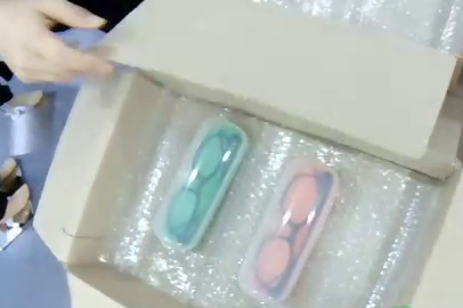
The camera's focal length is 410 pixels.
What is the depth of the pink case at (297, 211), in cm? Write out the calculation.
Physical size ≈ 16.8 cm
Opposite edges: (258, 297), (320, 163)
Size in the image = √((320 − 258)² + (297 − 163)²) = 148 px
Depth = focal length × physical size / size in the image = 410 × 16.8 / 148 = 46.5 cm
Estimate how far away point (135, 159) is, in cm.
50.1
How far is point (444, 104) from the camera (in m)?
0.365
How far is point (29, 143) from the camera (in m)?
1.835
